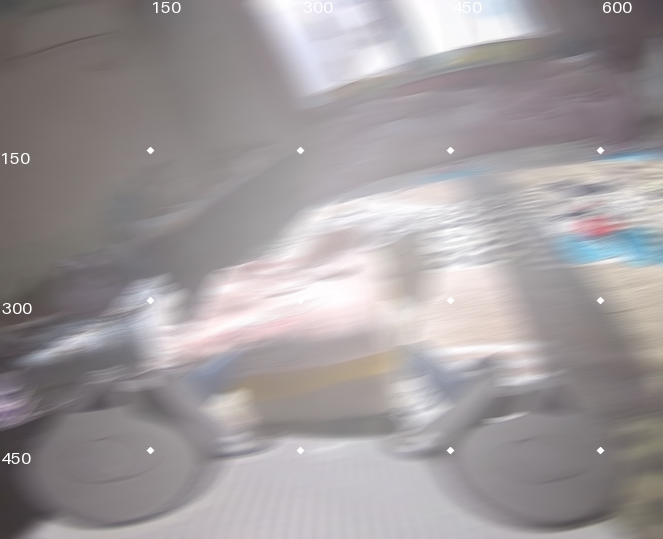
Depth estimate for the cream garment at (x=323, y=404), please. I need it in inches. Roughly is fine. 13 inches
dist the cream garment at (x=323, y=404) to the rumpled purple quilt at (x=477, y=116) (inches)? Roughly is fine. 44 inches
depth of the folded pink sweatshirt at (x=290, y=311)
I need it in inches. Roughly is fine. 11 inches
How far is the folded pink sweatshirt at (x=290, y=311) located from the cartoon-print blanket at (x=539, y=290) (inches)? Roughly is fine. 13 inches
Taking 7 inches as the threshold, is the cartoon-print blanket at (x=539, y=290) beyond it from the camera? yes
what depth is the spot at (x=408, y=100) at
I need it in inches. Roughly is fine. 45 inches
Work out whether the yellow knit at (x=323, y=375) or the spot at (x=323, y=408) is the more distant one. the spot at (x=323, y=408)
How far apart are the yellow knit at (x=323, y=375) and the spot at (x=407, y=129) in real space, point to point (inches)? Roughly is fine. 43 inches
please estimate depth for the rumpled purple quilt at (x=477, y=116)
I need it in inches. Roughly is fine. 37 inches
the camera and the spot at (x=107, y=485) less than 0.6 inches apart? no
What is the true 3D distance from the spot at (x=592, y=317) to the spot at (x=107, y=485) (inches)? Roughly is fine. 17 inches
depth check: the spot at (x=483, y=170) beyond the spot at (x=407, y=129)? no
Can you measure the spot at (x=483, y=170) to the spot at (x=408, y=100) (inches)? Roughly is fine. 24 inches
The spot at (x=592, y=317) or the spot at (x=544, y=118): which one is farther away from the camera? the spot at (x=544, y=118)
